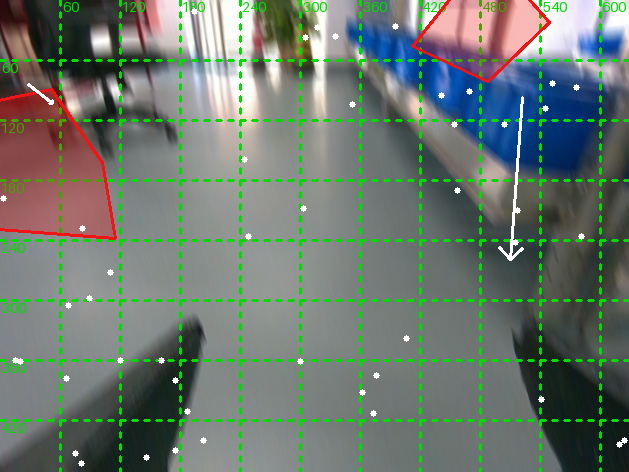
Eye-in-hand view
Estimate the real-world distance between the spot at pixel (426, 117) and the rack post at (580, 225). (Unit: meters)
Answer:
About 0.627 m, straight-line.
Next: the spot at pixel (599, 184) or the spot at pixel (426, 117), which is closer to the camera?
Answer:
That's the spot at pixel (599, 184).
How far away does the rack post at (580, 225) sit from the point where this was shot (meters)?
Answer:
Approximately 0.749 m.
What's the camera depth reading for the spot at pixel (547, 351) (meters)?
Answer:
The spot at pixel (547, 351) sits about 0.085 m away.
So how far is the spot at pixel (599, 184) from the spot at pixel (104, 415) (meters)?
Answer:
0.847 m or so.
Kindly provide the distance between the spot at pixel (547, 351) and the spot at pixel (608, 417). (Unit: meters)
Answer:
I get 0.017 m.
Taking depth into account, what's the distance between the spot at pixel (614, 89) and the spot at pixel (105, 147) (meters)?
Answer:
Close to 2.060 m.
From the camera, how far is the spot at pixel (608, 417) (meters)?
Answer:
Depth: 0.070 m.
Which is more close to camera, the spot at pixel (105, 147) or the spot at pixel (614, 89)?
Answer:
The spot at pixel (614, 89) is in front.
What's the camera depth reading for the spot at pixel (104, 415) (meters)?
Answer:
Approximately 0.069 m.
